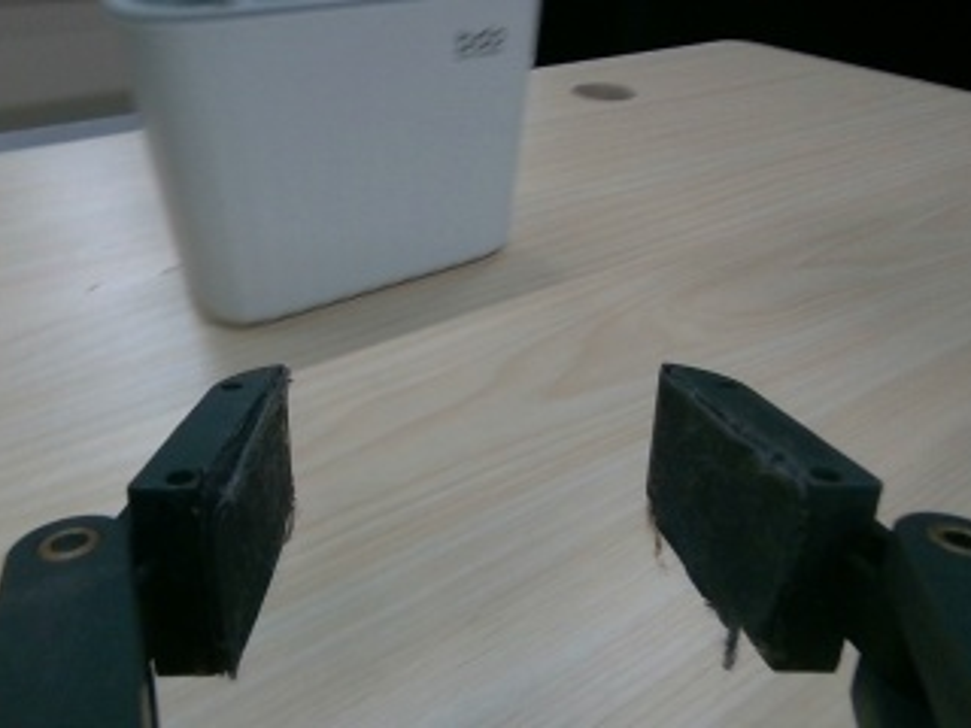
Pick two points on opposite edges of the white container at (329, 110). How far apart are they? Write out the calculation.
Actual size ≈ 13.7 cm
Opposite edges: (156, 162), (514, 162)
Apparent size = 514 − 156 = 358 px
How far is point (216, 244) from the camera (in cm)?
23.0
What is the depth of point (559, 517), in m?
0.184
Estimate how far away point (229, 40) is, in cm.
19.0
